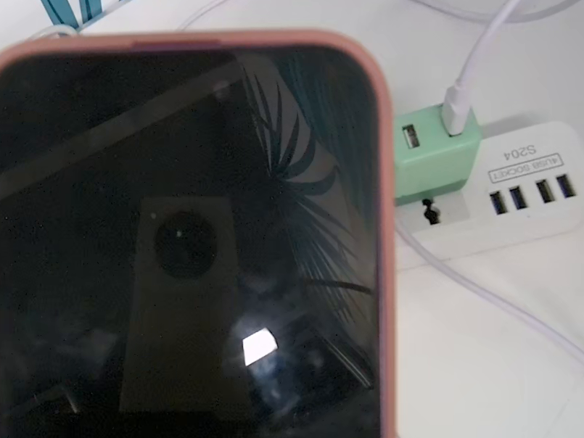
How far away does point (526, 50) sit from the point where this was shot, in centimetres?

Around 35.9 cm.

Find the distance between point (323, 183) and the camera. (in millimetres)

Maybe 86 mm.

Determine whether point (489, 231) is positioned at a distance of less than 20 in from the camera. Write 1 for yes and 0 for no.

1

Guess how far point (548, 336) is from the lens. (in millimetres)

Looks like 287 mm.

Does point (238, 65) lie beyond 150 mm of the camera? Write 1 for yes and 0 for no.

0

